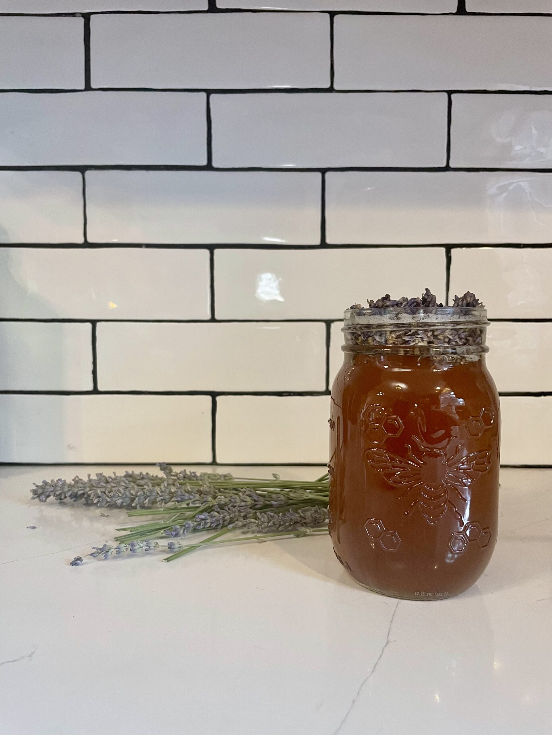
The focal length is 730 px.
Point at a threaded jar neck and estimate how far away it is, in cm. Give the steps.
Position in the image: (415, 330)
Endpoints: (341, 330), (486, 330)
Apparent size = 486 − 341 = 145 px
True size ≈ 6.9 cm
Distance from the camera = focal length × true size / apparent size = 730 × 6.9 / 145 = 34.7 cm
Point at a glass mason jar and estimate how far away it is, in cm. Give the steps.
Position in the image: (414, 450)
Endpoints: (414, 598), (417, 309)
Apparent size = √((417 − 414)² + (598 − 309)²) = 289 px
True size ≈ 14.0 cm
Distance from the camera = focal length × true size / apparent size = 730 × 14.0 / 289 = 35.4 cm
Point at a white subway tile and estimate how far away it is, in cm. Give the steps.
Position in the image: (330, 130)
Endpoints: (213, 130), (444, 130)
Apparent size = 444 − 213 = 231 px
True size ≈ 17.0 cm
Distance from the camera = focal length × true size / apparent size = 730 × 17.0 / 231 = 53.7 cm
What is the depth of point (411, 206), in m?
0.544
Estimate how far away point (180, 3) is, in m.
0.532
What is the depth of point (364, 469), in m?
0.361
